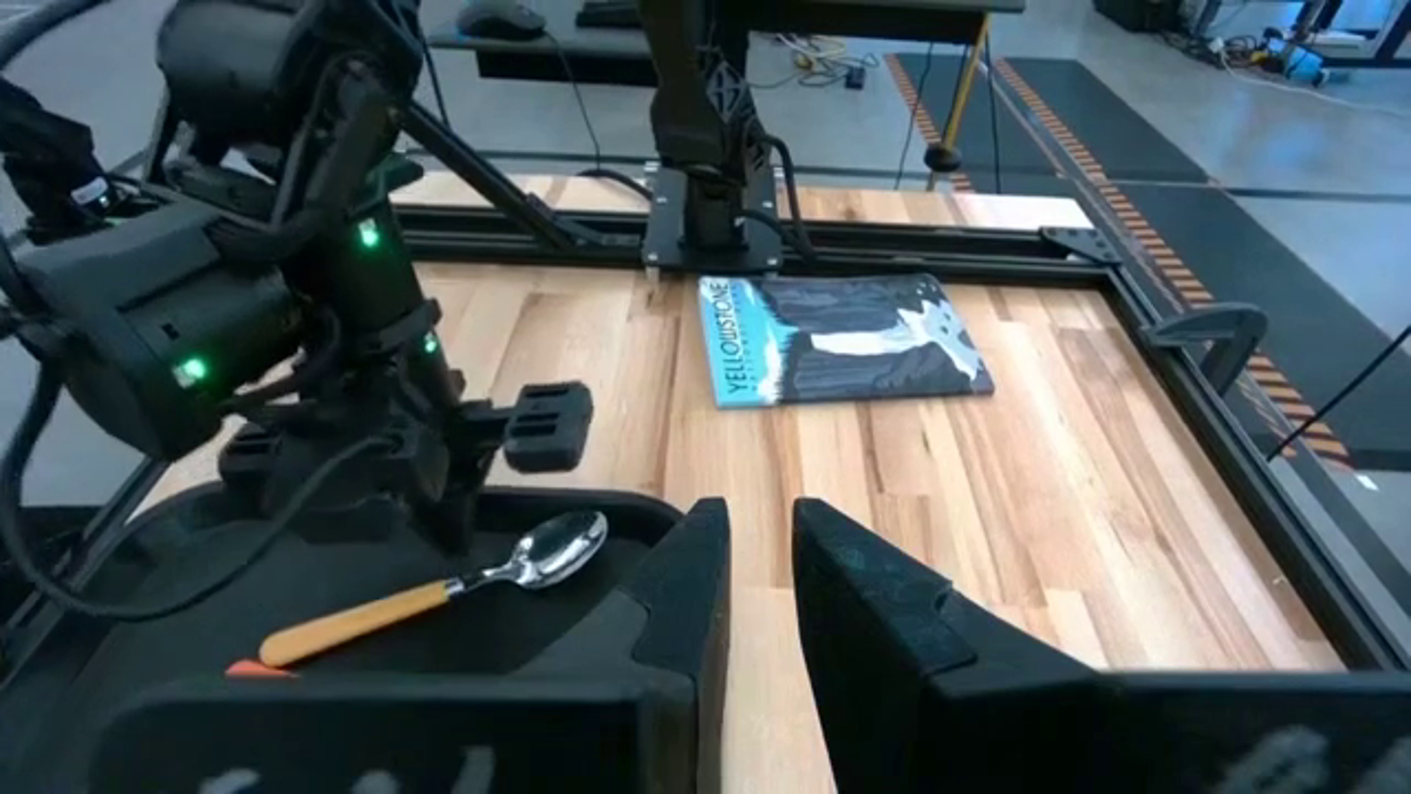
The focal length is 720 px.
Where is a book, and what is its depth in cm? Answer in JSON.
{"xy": [816, 340], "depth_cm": 58.9}
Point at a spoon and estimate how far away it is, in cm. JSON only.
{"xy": [561, 543], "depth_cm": 43.2}
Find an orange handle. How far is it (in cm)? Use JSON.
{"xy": [340, 627], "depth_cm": 39.0}
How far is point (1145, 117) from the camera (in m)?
3.458
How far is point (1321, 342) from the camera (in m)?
2.144
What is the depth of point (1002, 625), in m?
0.069
